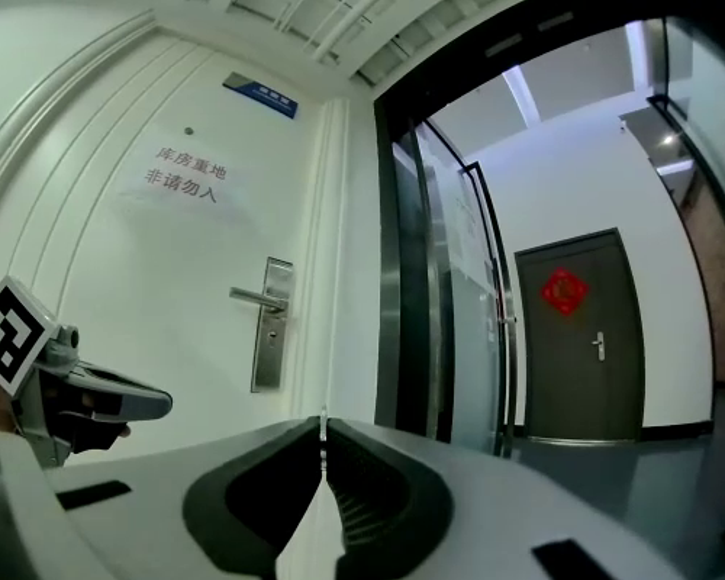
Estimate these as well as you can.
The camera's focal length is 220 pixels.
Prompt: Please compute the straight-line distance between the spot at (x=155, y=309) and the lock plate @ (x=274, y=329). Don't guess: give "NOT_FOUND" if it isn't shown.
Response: about 268 mm

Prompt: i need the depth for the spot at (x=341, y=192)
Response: about 699 mm

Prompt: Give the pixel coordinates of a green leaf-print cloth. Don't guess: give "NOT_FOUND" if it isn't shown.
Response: NOT_FOUND

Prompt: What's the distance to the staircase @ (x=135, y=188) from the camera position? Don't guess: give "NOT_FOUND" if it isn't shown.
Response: NOT_FOUND

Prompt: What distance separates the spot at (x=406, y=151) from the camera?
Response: about 1024 mm

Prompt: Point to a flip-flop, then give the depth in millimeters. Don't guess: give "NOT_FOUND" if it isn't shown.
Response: NOT_FOUND

